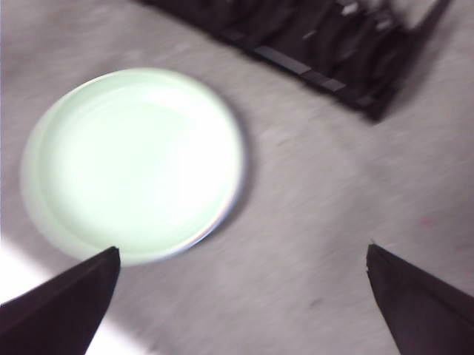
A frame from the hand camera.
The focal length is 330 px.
If this photo were rotated 180 degrees, which side would the black slotted plate rack at (312, 44) be on, right or left?

left

A crop window starts centred on the image; to bring it closer to the black slotted plate rack at (312, 44), should it slide right or left?

right

